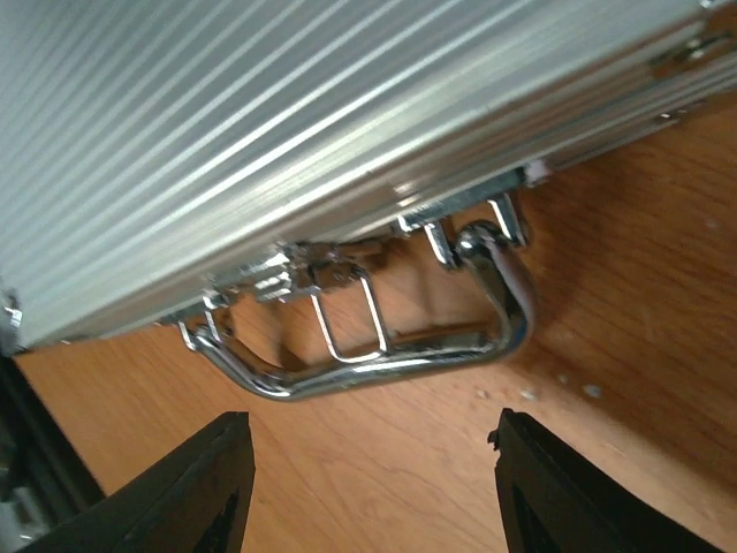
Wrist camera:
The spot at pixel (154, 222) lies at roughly 3.8 inches from the camera.
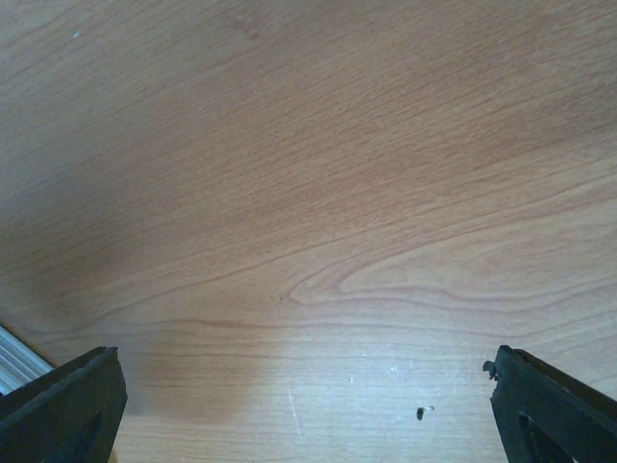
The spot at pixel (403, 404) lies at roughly 7.3 inches from the camera.
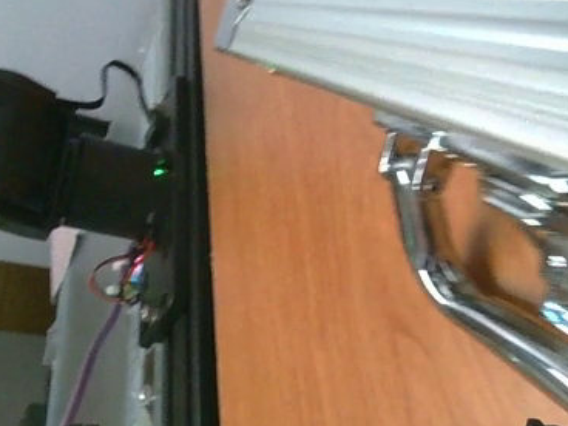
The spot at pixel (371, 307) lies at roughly 7.3 inches from the camera.
